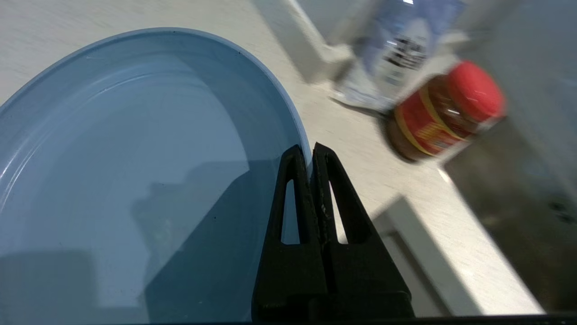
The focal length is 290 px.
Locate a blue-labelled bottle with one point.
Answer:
(396, 50)

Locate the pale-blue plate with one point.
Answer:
(135, 158)

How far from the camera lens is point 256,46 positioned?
389 millimetres

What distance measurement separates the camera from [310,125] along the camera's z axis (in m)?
0.355

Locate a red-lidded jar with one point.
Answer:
(446,110)
